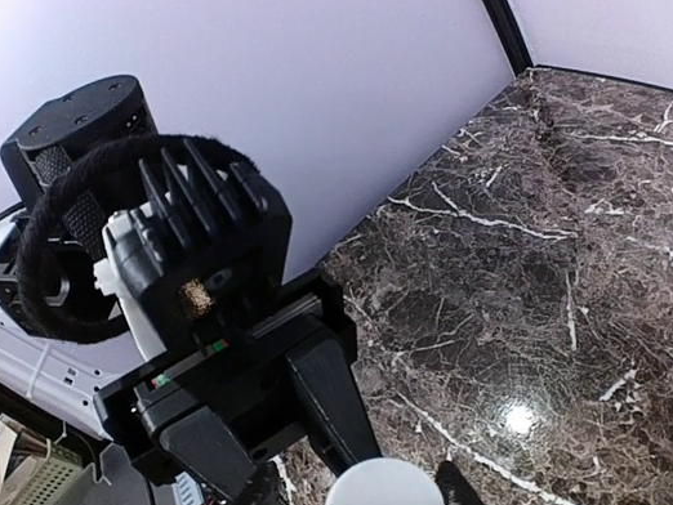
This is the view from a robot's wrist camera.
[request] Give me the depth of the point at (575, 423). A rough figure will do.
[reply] About 12 inches.
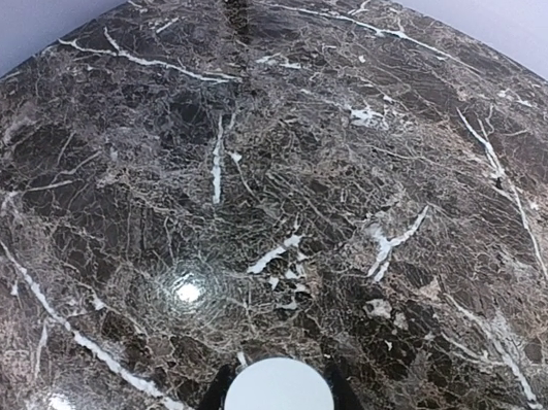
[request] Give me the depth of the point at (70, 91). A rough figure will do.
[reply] About 12 inches.
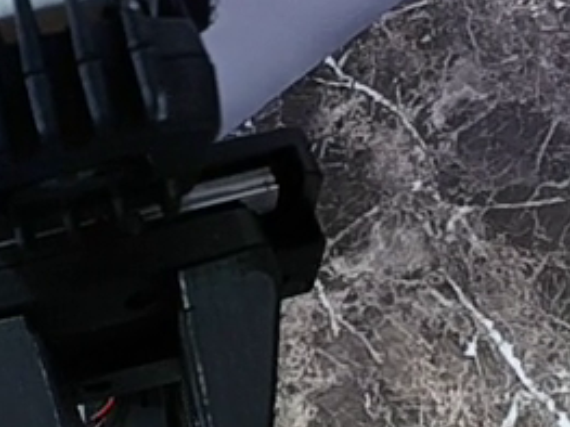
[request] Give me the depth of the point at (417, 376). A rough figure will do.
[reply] About 15 inches.
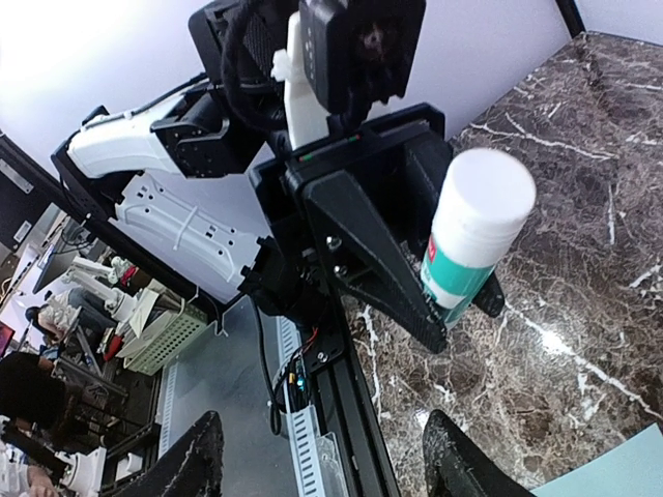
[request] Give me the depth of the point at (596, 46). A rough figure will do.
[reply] About 17 inches.
